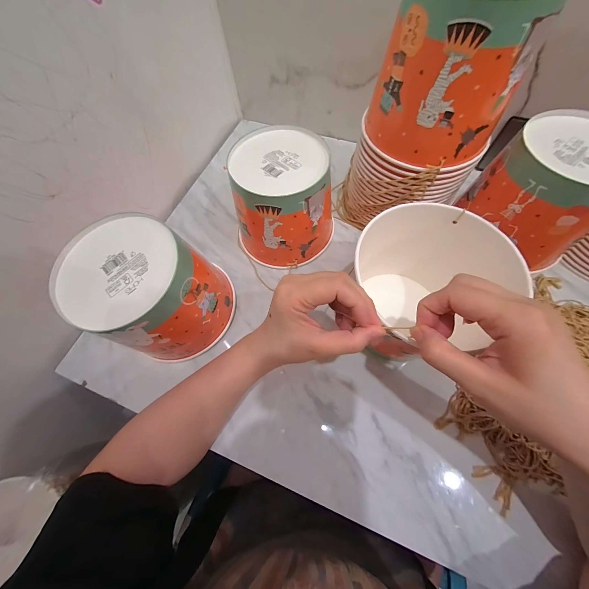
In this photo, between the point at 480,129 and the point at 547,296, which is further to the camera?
the point at 547,296

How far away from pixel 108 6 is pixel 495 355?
0.515 meters

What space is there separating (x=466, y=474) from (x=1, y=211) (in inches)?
22.81

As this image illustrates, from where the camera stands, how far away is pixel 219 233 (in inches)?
17.05

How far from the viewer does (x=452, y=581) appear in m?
0.461

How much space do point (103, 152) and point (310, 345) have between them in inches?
14.52

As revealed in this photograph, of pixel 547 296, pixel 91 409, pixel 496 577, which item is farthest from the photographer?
pixel 91 409

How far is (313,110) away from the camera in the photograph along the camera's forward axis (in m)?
0.491

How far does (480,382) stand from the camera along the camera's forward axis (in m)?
0.160

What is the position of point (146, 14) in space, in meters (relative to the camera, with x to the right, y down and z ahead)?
(-0.188, -0.357, 0.315)

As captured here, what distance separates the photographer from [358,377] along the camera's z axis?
0.330m

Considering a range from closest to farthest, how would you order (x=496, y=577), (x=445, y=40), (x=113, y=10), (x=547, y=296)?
(x=445, y=40), (x=496, y=577), (x=113, y=10), (x=547, y=296)

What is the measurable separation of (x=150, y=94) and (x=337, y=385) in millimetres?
486

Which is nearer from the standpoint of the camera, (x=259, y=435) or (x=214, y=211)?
(x=259, y=435)

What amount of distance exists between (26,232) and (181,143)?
26.7cm

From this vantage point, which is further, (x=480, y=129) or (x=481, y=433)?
(x=481, y=433)

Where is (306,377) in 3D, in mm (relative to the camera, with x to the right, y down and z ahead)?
(16, 111, 333)

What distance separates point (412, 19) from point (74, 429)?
69.5 centimetres

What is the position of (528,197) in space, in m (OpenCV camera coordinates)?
(0.263, -0.109, 0.278)

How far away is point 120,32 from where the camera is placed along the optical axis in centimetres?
29.7

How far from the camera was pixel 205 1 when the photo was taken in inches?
14.88

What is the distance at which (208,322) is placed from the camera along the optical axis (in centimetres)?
31.6

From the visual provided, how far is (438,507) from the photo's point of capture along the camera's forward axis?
272 millimetres
